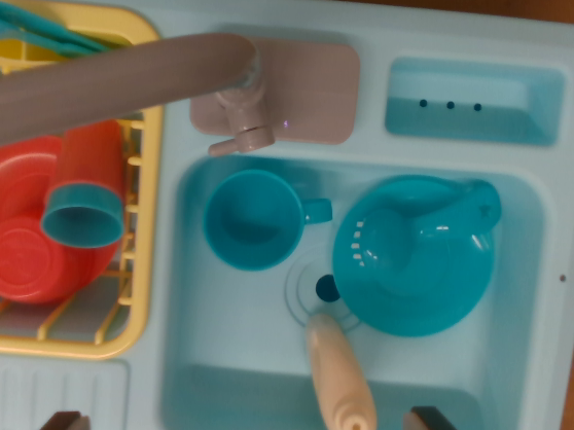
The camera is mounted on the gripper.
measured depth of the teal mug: 398 millimetres
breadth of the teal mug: 57 millimetres
